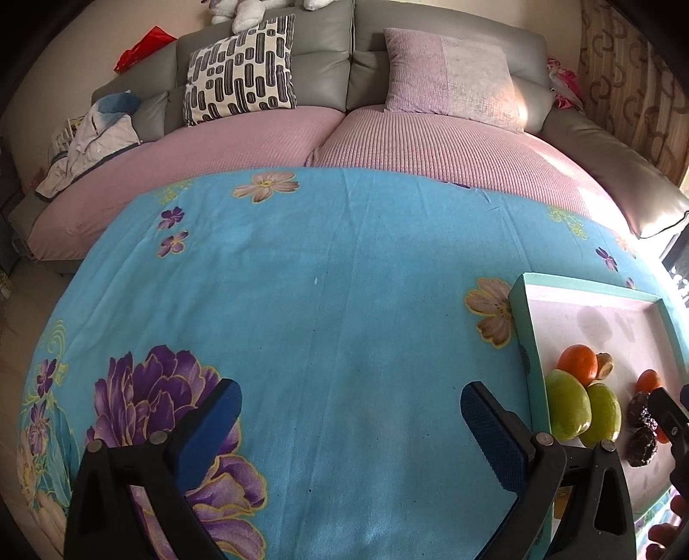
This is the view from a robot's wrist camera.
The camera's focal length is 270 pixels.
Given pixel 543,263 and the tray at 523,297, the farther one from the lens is pixel 543,263.
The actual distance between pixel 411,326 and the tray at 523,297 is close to 92mm.
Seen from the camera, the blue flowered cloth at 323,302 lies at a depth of 205mm.
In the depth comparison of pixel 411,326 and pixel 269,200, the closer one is pixel 411,326.
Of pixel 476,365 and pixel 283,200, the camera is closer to pixel 476,365.
